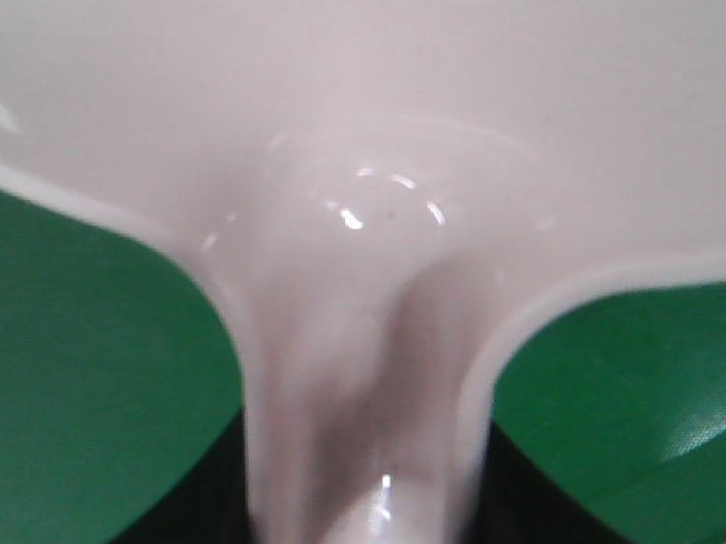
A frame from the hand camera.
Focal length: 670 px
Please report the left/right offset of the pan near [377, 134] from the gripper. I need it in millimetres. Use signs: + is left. -4
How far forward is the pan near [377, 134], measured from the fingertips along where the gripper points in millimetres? 17
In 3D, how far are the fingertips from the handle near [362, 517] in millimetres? 25
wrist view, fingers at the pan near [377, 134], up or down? up
